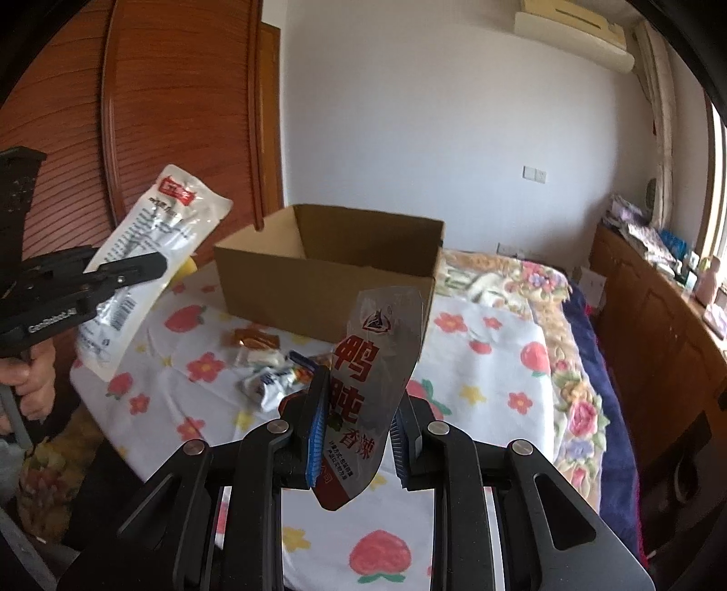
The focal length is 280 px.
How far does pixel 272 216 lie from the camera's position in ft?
1.548

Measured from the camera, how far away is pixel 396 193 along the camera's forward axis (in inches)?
75.45

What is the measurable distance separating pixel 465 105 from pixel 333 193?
121.0 cm

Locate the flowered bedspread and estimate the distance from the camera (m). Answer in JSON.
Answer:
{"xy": [482, 364], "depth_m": 0.337}

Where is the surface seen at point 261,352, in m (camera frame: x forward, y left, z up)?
(0.330, 0.117, -0.063)

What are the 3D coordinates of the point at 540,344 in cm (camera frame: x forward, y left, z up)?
(36.2, -28.6, -6.7)

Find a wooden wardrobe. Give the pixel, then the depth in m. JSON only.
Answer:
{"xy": [182, 114], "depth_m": 0.665}

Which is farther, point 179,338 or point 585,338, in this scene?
point 585,338

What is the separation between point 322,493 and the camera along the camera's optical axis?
8.7 cm

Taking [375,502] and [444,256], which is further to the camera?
[444,256]

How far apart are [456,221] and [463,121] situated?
0.728m

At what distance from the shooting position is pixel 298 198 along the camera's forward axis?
2225mm

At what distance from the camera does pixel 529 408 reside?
270mm

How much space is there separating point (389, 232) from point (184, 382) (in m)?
0.408

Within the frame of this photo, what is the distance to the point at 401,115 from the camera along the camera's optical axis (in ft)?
5.199

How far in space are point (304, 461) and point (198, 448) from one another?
1.22 inches

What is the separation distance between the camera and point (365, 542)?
163 mm

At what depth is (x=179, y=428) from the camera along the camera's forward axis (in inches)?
9.36

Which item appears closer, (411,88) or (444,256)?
(444,256)

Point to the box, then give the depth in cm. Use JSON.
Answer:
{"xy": [327, 268], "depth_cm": 30.3}
